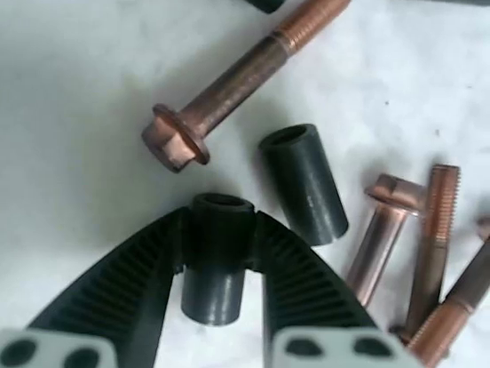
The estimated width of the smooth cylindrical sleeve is 2 cm.
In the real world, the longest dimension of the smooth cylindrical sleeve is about 4 cm.
